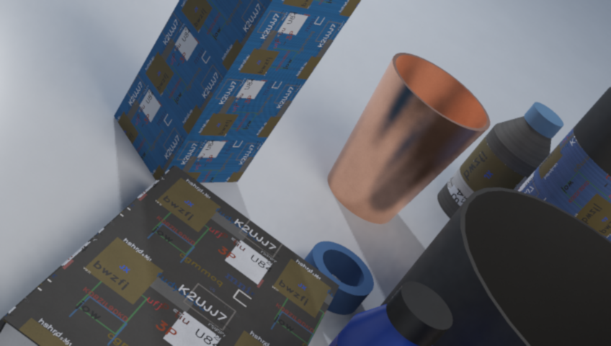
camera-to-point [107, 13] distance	72.3 cm
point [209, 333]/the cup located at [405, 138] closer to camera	point [209, 333]
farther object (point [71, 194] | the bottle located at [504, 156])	the bottle located at [504, 156]
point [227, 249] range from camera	53.1 cm
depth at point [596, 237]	61.3 cm
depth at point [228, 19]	54.2 cm
